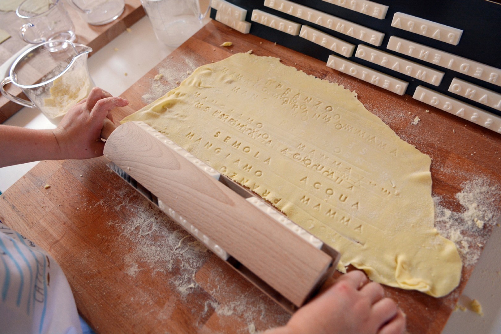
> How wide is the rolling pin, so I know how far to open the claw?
7 cm.
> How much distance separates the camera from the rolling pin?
43 cm.
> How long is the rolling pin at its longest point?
27 cm.
